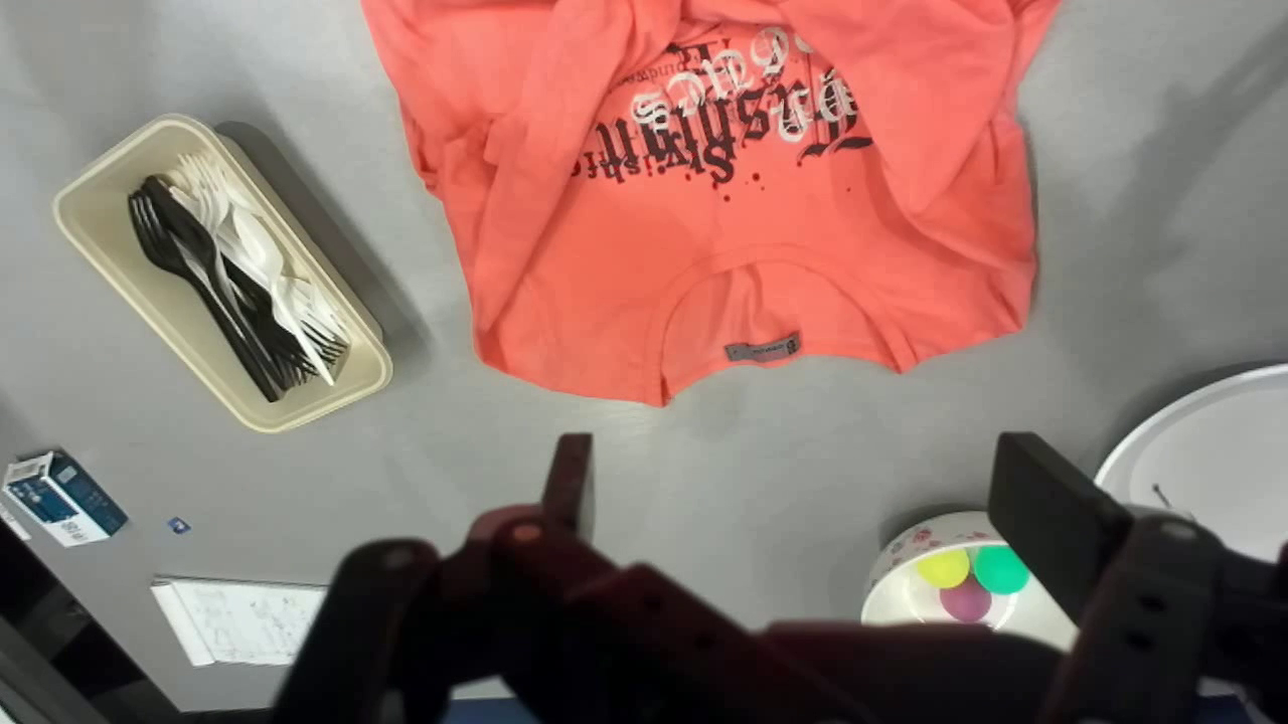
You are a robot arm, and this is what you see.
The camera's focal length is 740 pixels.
I need the 3D location of the notepad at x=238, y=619 in the camera's coordinate frame (x right, y down, z forward). What is it in inches? (-17.6, 11.1, 31.8)
